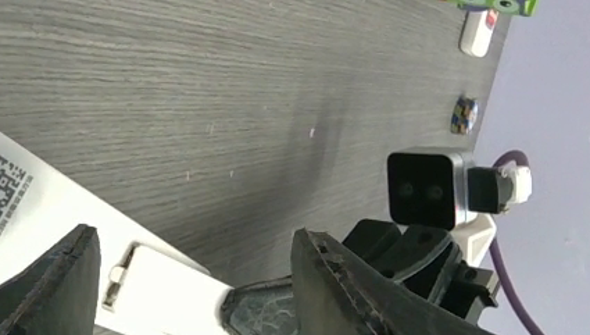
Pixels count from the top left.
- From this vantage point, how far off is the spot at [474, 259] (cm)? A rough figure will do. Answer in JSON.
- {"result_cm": 31}
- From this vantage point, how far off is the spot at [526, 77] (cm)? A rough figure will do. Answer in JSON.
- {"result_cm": 81}
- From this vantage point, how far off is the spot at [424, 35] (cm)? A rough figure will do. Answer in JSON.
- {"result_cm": 48}
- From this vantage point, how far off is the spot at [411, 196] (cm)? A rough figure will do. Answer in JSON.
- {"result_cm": 33}
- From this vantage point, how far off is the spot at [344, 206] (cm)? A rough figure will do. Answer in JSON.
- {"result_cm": 43}
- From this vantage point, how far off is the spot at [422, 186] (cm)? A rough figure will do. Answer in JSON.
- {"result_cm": 33}
